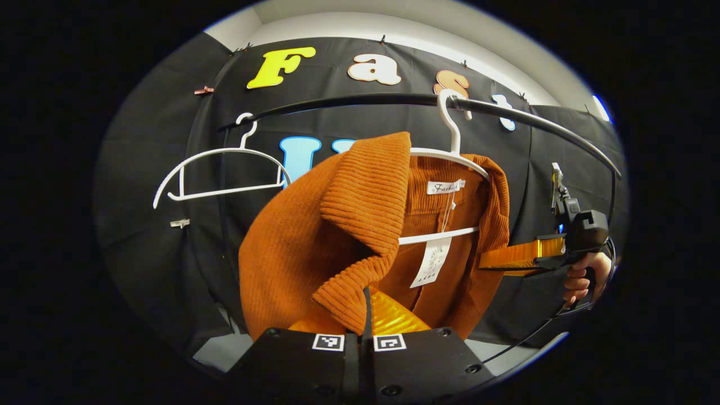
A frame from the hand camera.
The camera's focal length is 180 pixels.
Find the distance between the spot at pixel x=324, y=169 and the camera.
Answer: 0.124 m
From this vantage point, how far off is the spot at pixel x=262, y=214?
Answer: 0.119 m
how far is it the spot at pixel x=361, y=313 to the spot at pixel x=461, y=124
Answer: 0.897 m
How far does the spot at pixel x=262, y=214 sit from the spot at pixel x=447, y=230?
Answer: 0.201 m
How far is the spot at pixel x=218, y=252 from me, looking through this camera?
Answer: 0.698 m
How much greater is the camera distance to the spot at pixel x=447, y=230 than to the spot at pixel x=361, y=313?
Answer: 0.121 m
